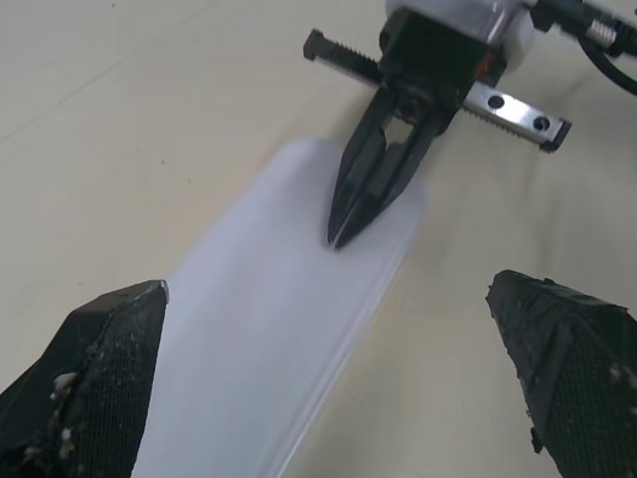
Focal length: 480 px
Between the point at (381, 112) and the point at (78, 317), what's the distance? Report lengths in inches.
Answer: Roughly 6.6 inches in a straight line.
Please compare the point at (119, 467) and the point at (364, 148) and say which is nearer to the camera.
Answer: It's the point at (119, 467).
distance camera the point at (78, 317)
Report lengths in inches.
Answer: Looks like 2.9 inches.
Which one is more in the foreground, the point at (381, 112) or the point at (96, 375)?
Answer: The point at (96, 375) is nearer.
